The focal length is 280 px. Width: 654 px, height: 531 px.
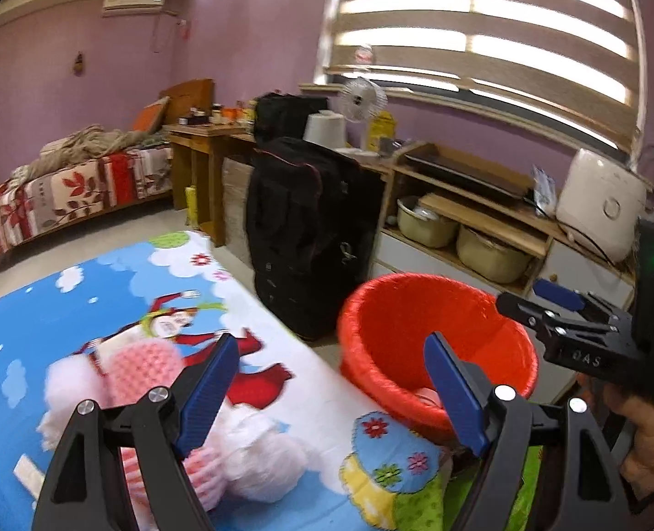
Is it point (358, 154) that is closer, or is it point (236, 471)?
point (236, 471)

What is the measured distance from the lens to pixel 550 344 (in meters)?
0.124

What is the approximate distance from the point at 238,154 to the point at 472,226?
4.202ft

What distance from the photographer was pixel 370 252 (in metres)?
0.951

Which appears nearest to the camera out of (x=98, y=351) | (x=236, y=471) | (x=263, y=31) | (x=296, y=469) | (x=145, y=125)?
(x=236, y=471)

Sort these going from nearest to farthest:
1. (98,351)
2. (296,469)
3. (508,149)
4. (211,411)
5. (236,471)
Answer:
(211,411) → (236,471) → (296,469) → (98,351) → (508,149)

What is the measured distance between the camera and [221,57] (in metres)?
1.693

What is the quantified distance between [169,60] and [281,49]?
94.04 inches

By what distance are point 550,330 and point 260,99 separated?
1266mm

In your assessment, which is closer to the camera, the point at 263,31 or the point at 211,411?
the point at 211,411

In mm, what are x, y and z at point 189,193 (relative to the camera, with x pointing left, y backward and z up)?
(944, -1724, 488)

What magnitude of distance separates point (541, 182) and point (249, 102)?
67.24 inches

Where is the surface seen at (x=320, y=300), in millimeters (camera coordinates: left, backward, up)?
(23, -988, -125)

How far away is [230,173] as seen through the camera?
135.0 centimetres

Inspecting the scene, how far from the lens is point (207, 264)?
441 mm

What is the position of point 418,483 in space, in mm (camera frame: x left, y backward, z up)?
(-83, -191, -200)

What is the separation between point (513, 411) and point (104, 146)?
3.066 metres

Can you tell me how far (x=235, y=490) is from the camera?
139 mm

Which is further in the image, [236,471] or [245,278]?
[245,278]

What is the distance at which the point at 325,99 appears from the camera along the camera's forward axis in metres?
1.020

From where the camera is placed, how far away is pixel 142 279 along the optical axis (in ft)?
1.259

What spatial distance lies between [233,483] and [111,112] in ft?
12.368

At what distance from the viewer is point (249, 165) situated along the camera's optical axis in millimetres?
1223
